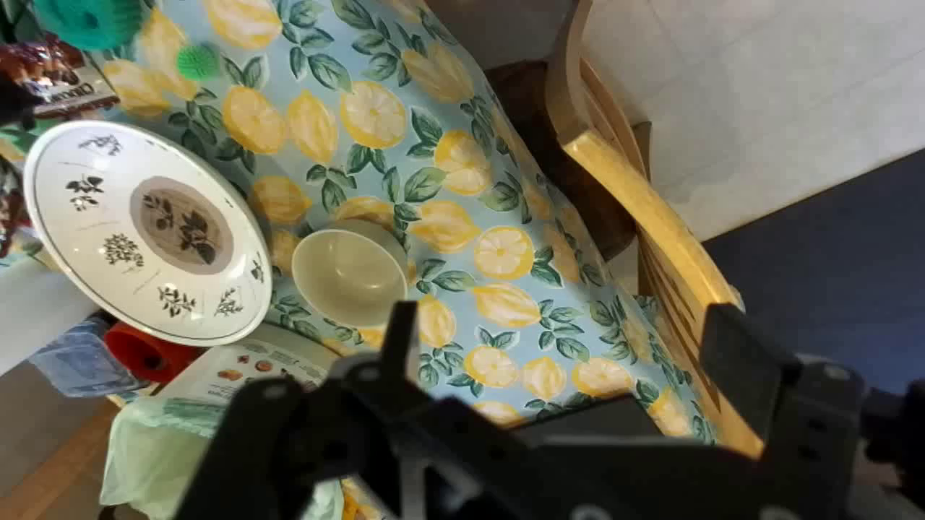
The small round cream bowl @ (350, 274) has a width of 5 inches.
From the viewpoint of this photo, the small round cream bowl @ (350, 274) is 28 inches away.
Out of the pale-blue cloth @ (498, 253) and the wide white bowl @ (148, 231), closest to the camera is the pale-blue cloth.
